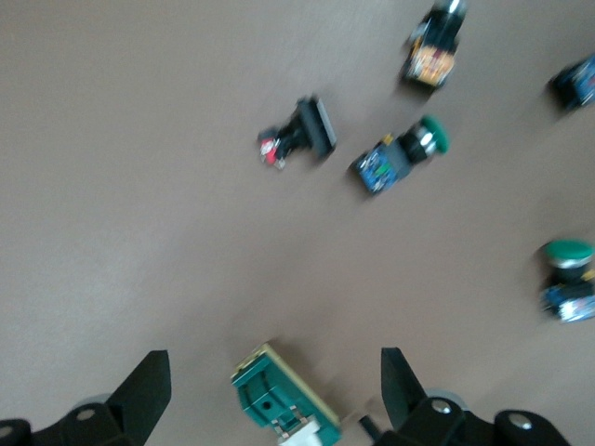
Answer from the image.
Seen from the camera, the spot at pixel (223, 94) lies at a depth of 31.6 centimeters.
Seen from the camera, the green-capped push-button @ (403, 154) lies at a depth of 30.8 centimeters.
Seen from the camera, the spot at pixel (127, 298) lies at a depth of 34.5 centimeters.
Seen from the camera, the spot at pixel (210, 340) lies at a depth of 35.8 centimeters.
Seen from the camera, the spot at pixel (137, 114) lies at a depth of 31.5 centimeters.
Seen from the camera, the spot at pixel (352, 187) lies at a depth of 33.8 centimeters.
